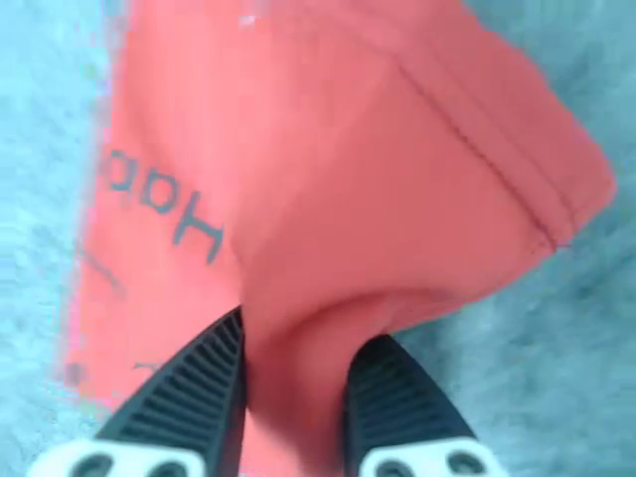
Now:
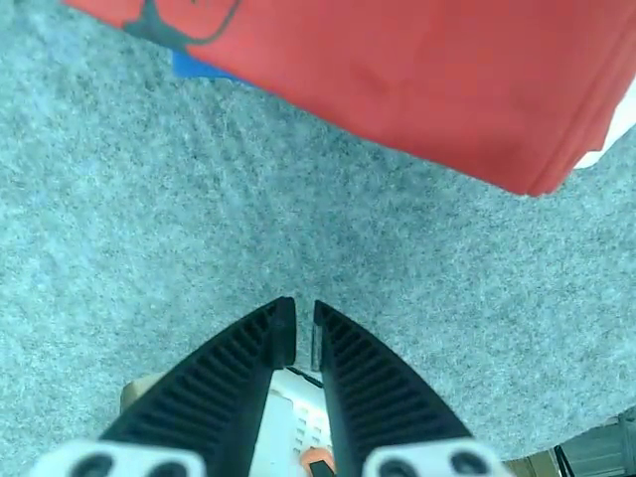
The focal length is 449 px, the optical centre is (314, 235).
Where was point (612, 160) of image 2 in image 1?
out of view
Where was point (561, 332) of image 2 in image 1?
out of view
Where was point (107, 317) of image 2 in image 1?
out of view
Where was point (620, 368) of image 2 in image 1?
out of view
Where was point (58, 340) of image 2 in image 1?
out of view
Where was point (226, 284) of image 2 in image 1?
out of view
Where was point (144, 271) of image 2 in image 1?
out of view
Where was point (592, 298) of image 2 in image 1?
out of view
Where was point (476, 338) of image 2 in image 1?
out of view
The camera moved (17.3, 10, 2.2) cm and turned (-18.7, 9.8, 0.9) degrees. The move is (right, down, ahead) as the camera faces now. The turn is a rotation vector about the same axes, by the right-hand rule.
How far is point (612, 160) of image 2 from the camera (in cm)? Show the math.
In image 1: out of view, so can't triangulate
Depth by eye: about 18.3 cm
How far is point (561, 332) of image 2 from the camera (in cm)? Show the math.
In image 1: out of view, so can't triangulate
Depth by eye: about 22.8 cm
